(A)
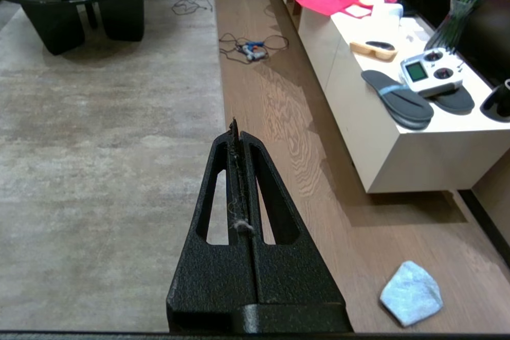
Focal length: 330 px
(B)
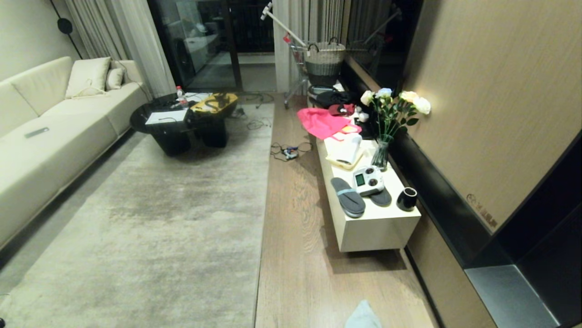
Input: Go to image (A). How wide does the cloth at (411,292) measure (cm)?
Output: 16.5
